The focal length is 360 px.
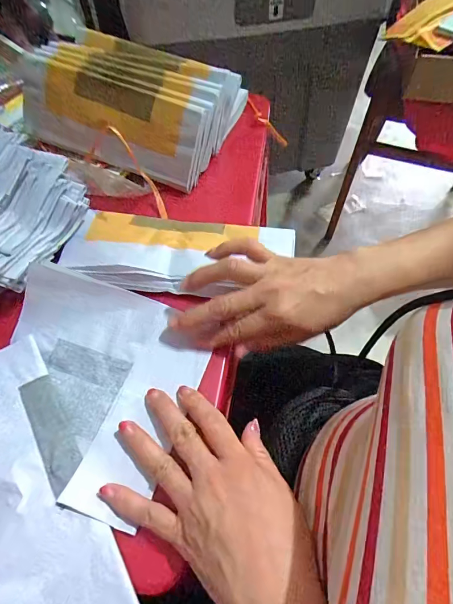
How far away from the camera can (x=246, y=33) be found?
0.782 m

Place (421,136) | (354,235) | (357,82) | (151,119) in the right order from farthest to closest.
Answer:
(354,235), (357,82), (421,136), (151,119)

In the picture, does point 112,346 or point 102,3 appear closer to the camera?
point 112,346

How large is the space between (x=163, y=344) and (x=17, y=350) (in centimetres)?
12.6

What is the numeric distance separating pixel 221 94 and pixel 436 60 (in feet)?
1.316

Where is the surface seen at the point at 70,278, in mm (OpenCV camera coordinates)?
(-147, -22, 338)

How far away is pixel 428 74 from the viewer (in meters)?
0.598

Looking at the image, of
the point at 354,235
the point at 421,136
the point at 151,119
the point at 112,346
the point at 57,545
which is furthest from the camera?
the point at 354,235

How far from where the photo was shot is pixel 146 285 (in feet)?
1.188

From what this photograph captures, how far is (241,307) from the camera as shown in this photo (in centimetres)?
30.6

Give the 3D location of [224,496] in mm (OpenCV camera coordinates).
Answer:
(-1, 124, 229)

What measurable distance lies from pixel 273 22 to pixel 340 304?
713 mm

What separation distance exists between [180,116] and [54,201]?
0.543 ft

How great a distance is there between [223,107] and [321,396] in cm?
36.2

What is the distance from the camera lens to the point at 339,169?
4.031ft

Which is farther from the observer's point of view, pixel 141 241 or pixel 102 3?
pixel 102 3

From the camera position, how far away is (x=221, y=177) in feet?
1.738

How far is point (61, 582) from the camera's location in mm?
233

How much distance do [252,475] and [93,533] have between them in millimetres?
116

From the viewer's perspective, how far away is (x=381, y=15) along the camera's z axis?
81.2cm

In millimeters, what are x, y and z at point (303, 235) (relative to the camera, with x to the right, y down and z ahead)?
(239, -208, 1118)

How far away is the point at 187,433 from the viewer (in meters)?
0.270
